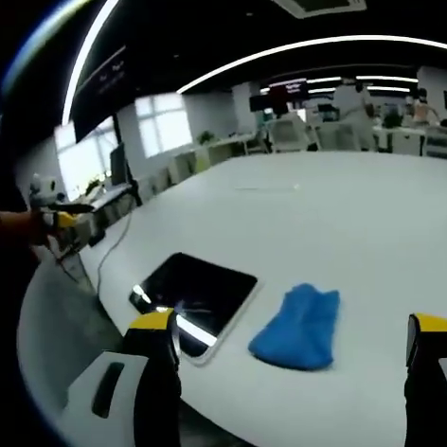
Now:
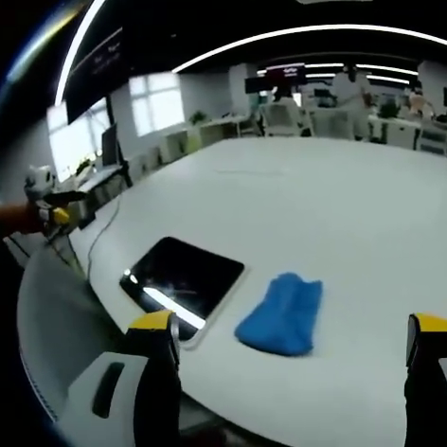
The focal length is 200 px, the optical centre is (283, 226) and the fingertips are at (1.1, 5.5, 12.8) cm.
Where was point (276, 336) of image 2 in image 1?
[292, 350]
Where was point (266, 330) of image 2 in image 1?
[282, 345]
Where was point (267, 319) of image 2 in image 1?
[283, 333]
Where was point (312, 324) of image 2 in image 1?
[330, 336]
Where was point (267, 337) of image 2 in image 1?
[283, 351]
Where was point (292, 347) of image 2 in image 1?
[310, 360]
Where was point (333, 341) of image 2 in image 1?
[354, 353]
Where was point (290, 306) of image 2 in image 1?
[306, 318]
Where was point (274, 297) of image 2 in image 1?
[289, 310]
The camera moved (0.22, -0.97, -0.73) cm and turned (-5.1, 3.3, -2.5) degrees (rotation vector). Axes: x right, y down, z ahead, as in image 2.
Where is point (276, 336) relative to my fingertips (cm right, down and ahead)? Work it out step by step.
Same point in image 1: (292, 350)
Lens distortion: too large to triangulate
Depth by eye ≈ 19.6 cm
Right of the camera ≈ -0.9 cm
Down from the camera ≈ 12.2 cm
From the fingertips = (right, down, depth) - fingertips = (-0.9, 12.2, 19.6) - (1.1, 5.5, 12.8) = (-2.0, 6.7, 6.8) cm
Between the fingers? no
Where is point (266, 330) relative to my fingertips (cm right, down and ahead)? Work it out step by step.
Same point in image 1: (282, 345)
Lens distortion: too large to triangulate
Depth by eye ≈ 20.2 cm
Right of the camera ≈ -1.9 cm
Down from the camera ≈ 11.8 cm
From the fingertips = (right, down, depth) - fingertips = (-1.9, 11.8, 20.2) - (1.1, 5.5, 12.8) = (-3.0, 6.3, 7.4) cm
Between the fingers? no
